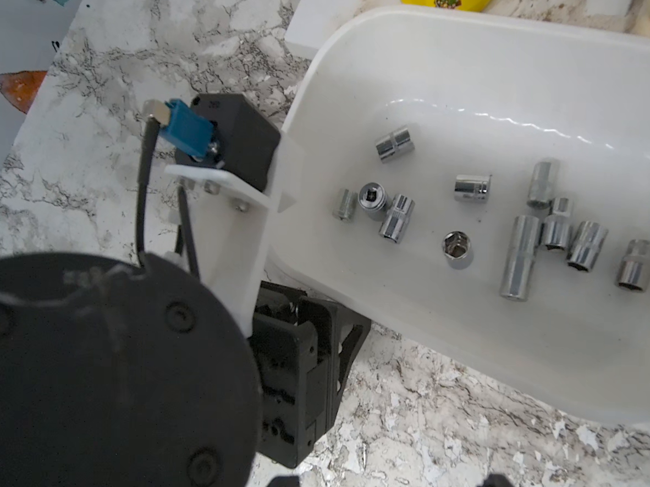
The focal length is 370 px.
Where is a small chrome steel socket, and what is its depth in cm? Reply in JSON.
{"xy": [637, 263], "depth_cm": 20.3}
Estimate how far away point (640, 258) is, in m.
0.202
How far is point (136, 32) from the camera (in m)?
0.395
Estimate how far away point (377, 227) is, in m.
0.267
